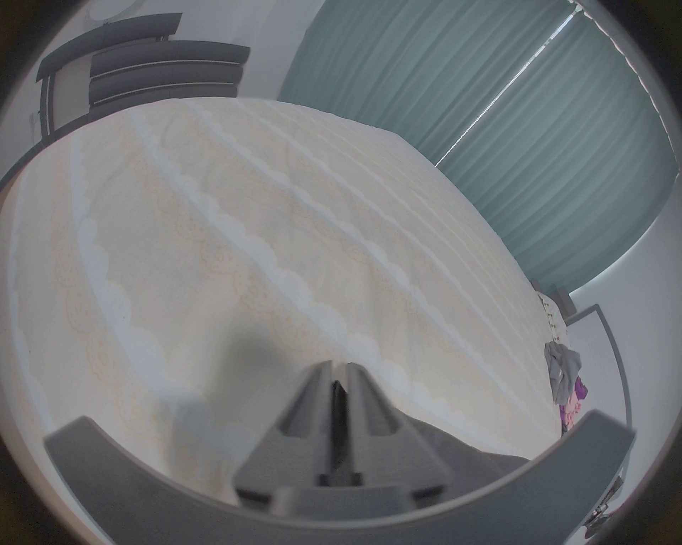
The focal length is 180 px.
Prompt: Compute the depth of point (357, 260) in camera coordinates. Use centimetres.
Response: 14.5

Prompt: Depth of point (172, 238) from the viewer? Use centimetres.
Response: 8.2

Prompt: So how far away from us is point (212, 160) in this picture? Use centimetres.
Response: 13.0

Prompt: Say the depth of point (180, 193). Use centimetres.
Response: 9.8

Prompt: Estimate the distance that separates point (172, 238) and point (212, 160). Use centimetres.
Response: 9.5

